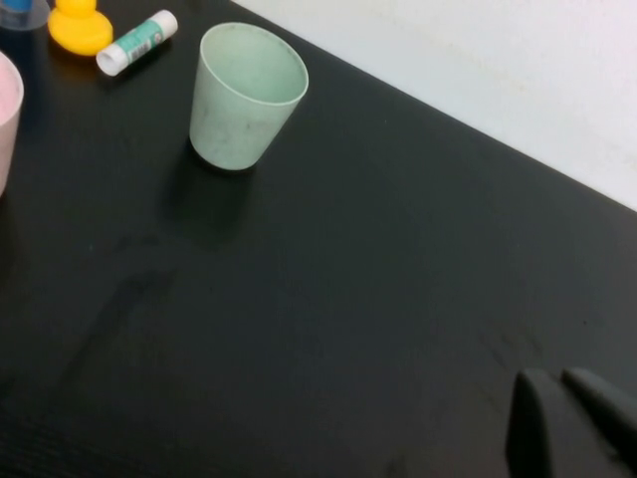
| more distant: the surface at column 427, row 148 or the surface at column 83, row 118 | the surface at column 427, row 148 |
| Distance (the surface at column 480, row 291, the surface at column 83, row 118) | 0.394 metres |
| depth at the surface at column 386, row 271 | 0.551 metres |
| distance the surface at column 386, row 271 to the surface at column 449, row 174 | 0.178 metres |
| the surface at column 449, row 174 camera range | 0.669 metres |
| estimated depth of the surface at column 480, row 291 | 0.586 metres |
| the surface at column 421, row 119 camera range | 0.706 metres |
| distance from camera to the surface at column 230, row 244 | 0.497 metres |
